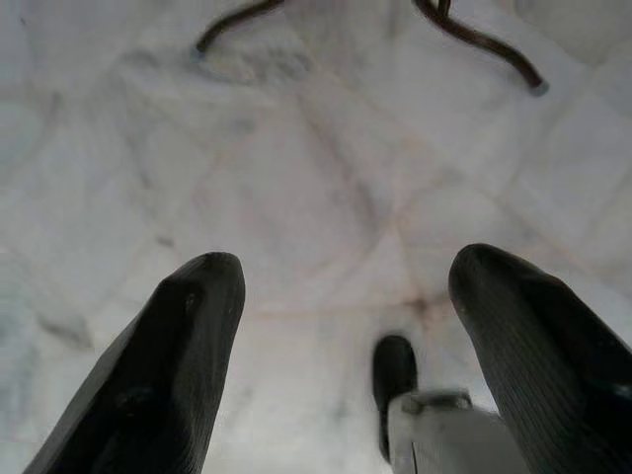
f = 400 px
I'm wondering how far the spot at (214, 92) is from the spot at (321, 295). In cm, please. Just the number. 45.4
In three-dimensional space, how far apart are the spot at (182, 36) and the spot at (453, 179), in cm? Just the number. 62.2
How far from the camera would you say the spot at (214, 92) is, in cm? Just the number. 78.5
